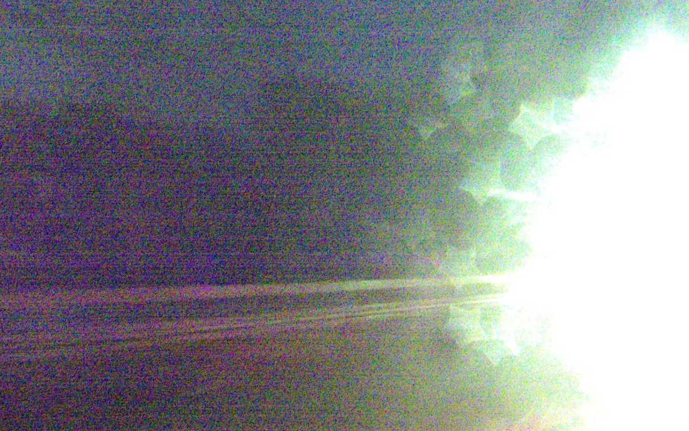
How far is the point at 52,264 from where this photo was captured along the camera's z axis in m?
13.2

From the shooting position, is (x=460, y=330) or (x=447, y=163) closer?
(x=460, y=330)

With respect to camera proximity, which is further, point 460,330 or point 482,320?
point 482,320

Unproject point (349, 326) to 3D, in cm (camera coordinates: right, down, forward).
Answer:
(9, 188, 999)

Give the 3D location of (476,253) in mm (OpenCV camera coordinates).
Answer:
(5696, 1632, 25650)

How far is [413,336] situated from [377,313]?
78 cm

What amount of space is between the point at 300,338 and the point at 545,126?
24.8 metres

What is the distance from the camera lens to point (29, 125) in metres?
14.2

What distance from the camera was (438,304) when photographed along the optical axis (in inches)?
466

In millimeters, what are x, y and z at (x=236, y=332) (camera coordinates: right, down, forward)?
(-1531, 1600, 7867)

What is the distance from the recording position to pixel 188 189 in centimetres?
1297

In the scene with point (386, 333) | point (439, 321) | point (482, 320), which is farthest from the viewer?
point (482, 320)

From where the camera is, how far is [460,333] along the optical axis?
37.1 ft

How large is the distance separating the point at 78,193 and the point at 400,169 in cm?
5023

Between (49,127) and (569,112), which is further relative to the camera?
(569,112)

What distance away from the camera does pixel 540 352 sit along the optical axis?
957 centimetres

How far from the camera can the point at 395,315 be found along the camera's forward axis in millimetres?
10654

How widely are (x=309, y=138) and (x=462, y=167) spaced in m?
22.5

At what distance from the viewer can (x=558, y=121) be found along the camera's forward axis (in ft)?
105

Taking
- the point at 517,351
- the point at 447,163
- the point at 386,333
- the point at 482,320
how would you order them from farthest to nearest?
the point at 447,163 → the point at 482,320 → the point at 386,333 → the point at 517,351

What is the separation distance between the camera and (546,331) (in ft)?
40.3

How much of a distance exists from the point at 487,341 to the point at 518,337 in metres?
0.95

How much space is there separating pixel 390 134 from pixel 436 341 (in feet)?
163
